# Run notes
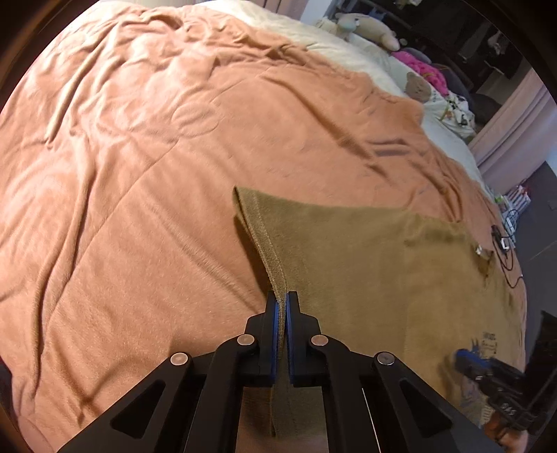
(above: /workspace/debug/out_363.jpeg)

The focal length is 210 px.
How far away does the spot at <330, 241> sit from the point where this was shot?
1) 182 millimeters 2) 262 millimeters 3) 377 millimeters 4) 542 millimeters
1
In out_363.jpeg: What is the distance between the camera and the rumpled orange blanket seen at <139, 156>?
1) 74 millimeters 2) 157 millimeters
2
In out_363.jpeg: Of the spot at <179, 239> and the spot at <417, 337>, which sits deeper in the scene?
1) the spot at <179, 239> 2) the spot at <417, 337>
2
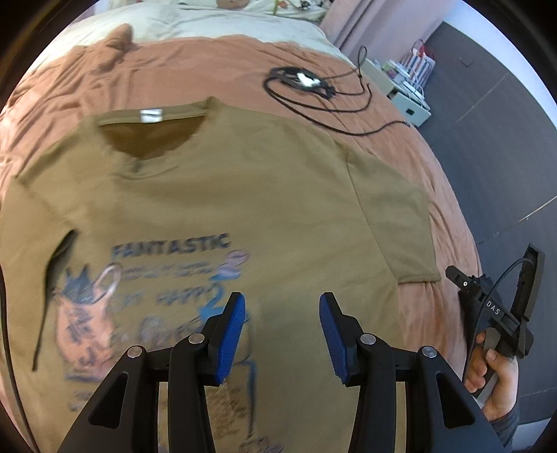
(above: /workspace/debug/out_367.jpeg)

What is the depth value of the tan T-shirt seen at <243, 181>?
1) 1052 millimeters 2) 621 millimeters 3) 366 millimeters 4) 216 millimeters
4
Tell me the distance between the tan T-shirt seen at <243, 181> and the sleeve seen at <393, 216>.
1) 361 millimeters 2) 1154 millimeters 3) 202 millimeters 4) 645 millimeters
3
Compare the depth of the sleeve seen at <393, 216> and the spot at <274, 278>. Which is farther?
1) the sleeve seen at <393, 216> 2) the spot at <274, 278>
1
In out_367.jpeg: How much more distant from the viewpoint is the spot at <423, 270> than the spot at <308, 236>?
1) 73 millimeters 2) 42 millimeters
2
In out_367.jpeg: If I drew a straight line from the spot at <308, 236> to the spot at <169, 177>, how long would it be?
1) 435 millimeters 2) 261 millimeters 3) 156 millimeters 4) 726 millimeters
3
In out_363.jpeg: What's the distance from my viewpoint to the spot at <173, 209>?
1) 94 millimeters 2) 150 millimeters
2
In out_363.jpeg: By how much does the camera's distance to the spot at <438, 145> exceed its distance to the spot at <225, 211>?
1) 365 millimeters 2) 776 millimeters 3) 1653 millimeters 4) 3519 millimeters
1
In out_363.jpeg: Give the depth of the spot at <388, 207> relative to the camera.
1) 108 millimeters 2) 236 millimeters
2
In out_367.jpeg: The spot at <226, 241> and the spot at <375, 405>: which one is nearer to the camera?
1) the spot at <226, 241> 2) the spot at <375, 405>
2
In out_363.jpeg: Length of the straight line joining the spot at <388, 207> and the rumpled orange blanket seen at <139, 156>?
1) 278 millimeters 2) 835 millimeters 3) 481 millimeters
1
